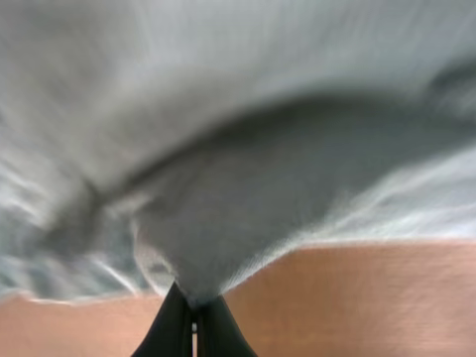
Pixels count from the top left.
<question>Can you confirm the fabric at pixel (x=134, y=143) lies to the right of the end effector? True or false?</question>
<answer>False</answer>
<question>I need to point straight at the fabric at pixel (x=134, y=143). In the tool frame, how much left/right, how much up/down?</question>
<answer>Left 2.4 cm; up 3.0 cm</answer>
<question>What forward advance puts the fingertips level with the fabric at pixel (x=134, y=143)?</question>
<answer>~4.7 cm</answer>
